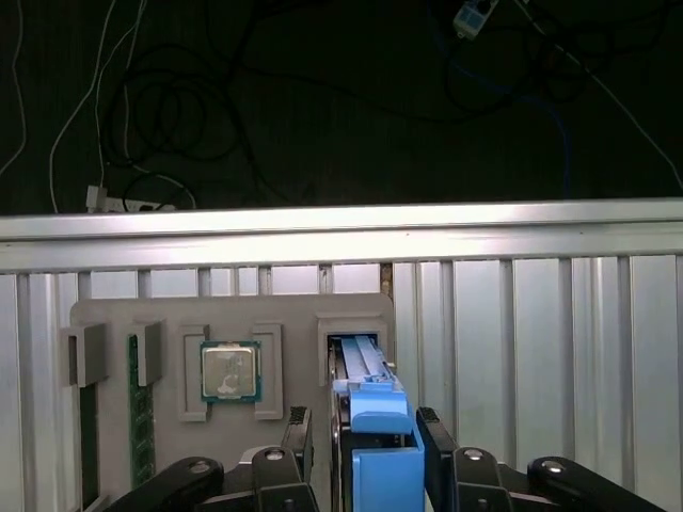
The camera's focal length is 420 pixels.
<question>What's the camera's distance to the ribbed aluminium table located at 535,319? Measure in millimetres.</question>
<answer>Close to 281mm.</answer>
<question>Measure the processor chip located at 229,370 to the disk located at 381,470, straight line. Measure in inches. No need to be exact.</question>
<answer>Looks like 6in.</answer>
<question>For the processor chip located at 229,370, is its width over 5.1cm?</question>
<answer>No</answer>
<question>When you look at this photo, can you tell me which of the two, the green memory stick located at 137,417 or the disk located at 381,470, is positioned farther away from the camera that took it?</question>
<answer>I think the green memory stick.</answer>
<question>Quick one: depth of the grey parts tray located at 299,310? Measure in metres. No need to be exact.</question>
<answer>The grey parts tray located at 299,310 sits about 0.27m away.</answer>
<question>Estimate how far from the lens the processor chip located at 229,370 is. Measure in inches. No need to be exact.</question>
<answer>Approximately 10in.</answer>
